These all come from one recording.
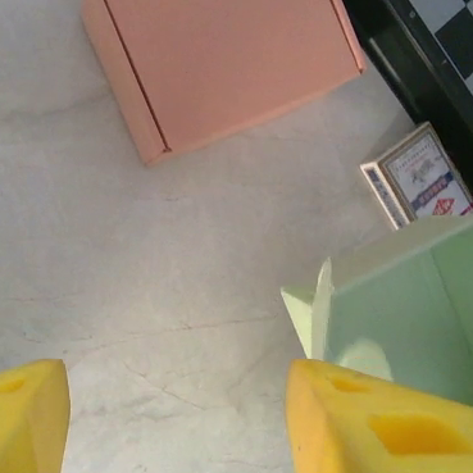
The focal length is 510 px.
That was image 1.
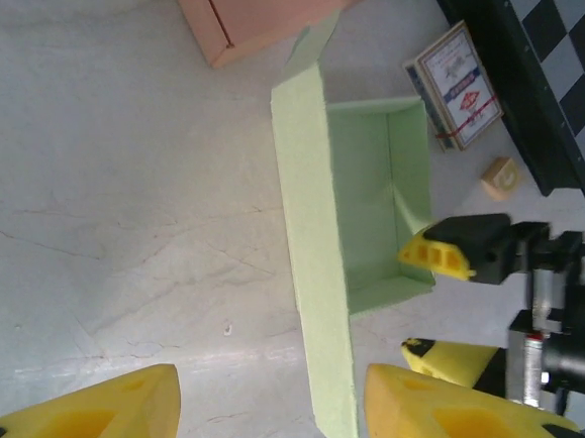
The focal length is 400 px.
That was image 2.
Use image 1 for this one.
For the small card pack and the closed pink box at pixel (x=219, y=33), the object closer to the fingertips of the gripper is the closed pink box.
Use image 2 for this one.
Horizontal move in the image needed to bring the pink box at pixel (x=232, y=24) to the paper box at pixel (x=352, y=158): right.
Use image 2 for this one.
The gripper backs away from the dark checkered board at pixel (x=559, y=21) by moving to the left.
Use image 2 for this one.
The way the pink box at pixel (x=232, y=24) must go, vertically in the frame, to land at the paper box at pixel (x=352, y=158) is down.
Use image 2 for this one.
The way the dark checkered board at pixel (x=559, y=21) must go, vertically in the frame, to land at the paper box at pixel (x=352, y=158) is down.
